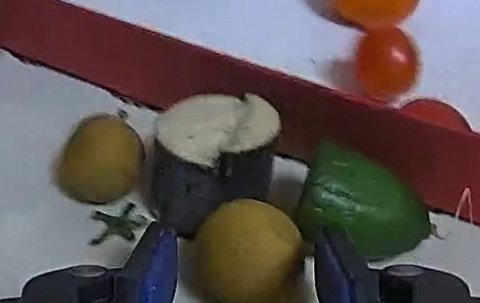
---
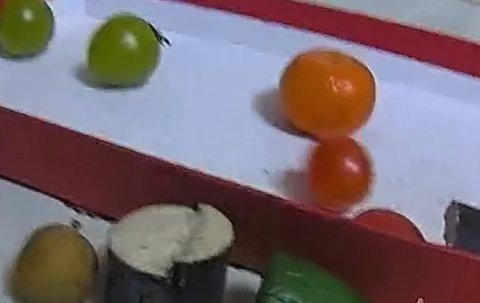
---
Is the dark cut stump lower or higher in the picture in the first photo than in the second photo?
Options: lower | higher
higher
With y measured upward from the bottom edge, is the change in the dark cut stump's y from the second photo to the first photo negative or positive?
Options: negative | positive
positive
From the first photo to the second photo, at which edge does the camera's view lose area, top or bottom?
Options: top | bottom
bottom
